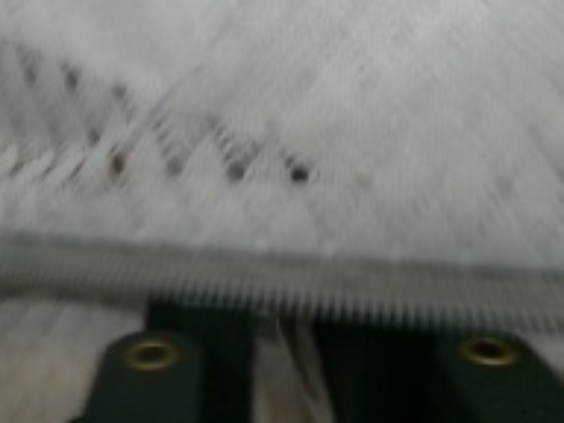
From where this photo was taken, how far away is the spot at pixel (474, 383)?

6.7 centimeters

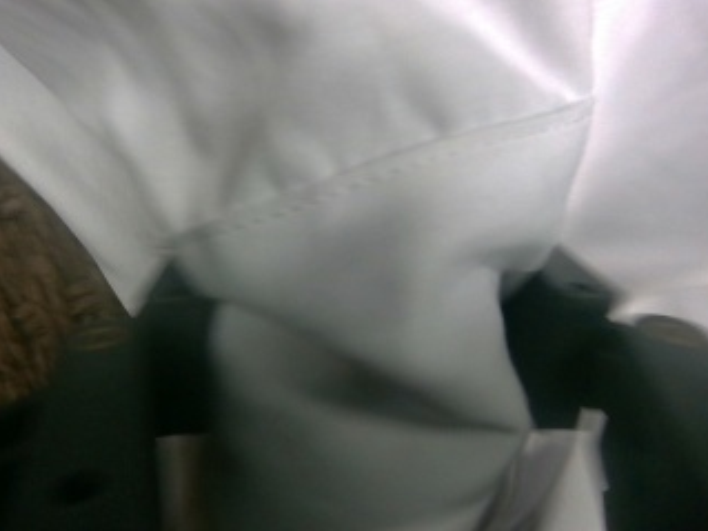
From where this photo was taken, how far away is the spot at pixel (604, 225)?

11.6 centimeters

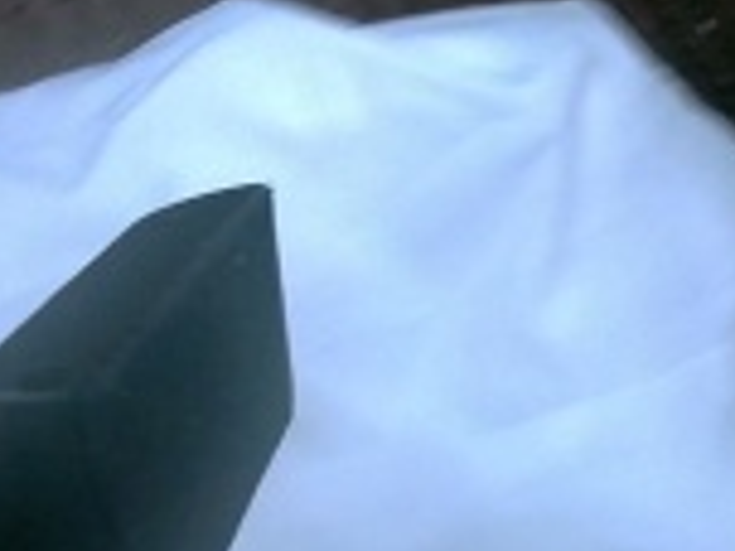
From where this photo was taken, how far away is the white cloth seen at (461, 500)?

21.2 centimeters

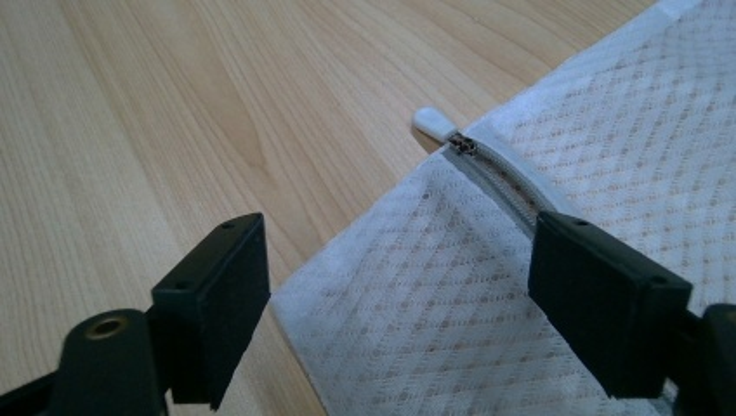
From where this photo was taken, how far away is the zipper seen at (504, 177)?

12.2 centimeters

